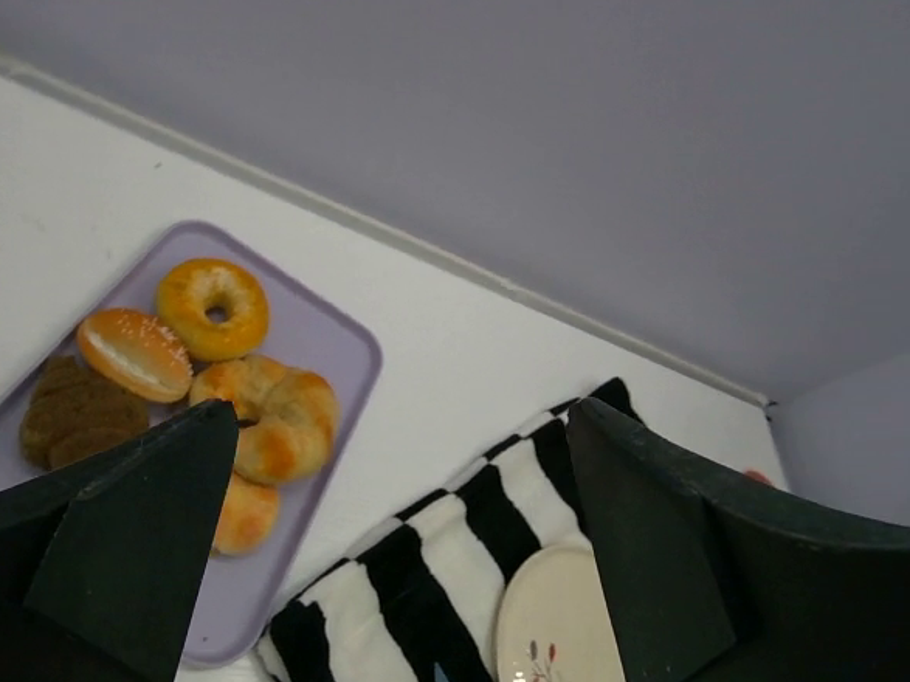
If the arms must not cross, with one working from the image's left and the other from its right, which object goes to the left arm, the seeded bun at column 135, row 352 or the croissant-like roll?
the seeded bun

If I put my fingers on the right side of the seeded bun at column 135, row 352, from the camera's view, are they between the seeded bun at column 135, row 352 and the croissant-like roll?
yes

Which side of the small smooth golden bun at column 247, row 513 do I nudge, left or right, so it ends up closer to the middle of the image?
left

